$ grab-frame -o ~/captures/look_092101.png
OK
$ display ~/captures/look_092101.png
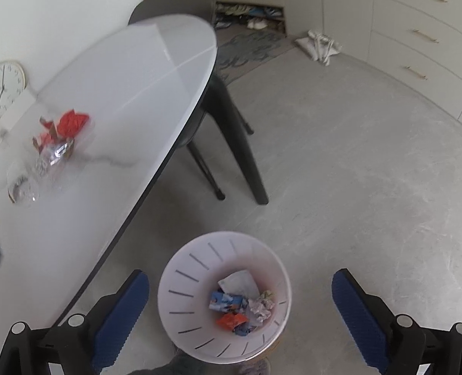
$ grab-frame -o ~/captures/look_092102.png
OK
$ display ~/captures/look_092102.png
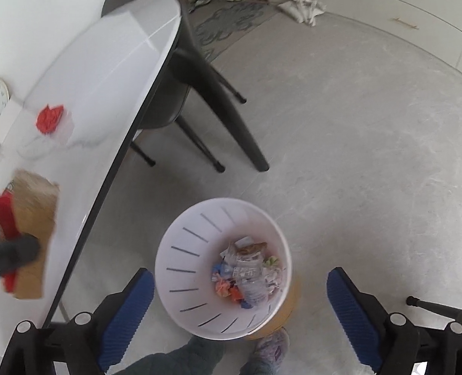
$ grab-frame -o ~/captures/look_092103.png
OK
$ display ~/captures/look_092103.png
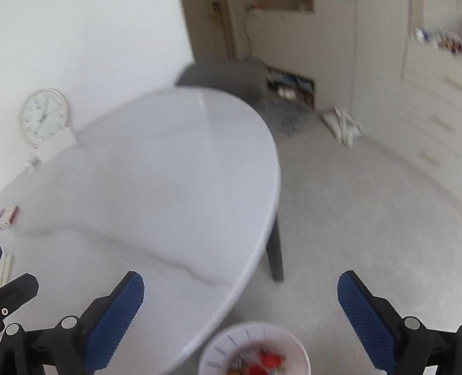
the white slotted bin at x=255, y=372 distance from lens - 0.50 m.
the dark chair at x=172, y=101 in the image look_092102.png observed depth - 0.74 m.
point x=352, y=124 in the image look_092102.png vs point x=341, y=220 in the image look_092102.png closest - Point x=341, y=220 in the image look_092102.png.
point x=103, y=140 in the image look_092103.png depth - 0.77 m.
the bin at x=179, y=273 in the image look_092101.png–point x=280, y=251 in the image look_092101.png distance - 0.55 m.
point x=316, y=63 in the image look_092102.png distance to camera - 1.17 m.
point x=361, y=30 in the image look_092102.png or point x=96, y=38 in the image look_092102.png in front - Point x=96, y=38 in the image look_092102.png.
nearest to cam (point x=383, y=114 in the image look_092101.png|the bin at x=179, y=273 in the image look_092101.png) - The bin at x=179, y=273 in the image look_092101.png.
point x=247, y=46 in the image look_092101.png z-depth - 1.86 m.
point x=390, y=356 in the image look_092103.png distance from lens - 0.05 m.
